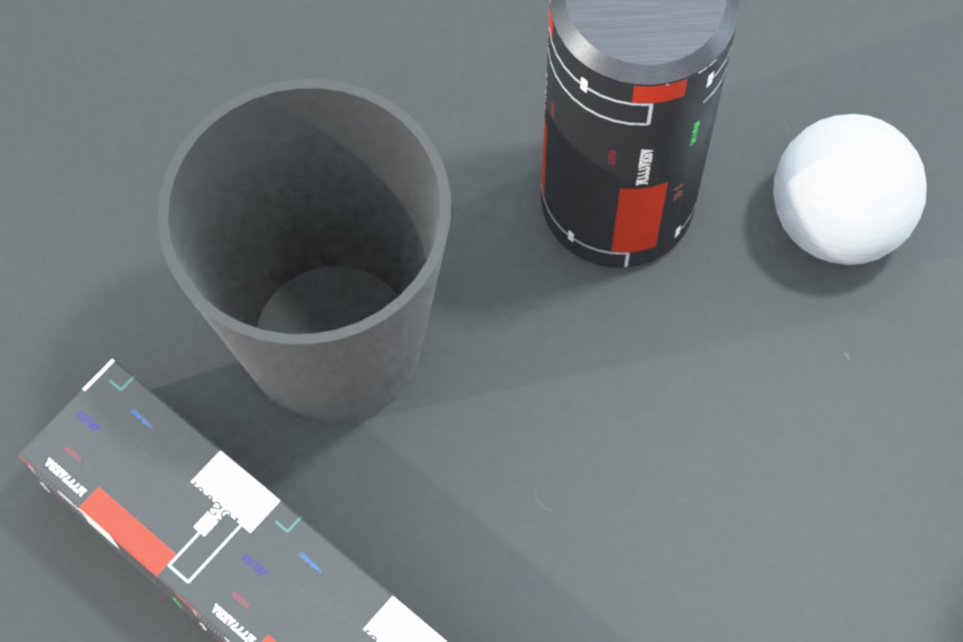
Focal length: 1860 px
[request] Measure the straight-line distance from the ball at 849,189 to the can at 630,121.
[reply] 10 cm
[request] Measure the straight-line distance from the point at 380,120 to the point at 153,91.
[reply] 15 cm
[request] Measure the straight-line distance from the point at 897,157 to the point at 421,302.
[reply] 17 cm
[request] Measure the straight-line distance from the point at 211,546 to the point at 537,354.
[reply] 13 cm
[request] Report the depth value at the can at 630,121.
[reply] 53 cm
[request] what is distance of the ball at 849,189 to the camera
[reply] 59 cm
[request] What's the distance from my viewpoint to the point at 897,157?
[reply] 60 cm
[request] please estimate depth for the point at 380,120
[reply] 55 cm
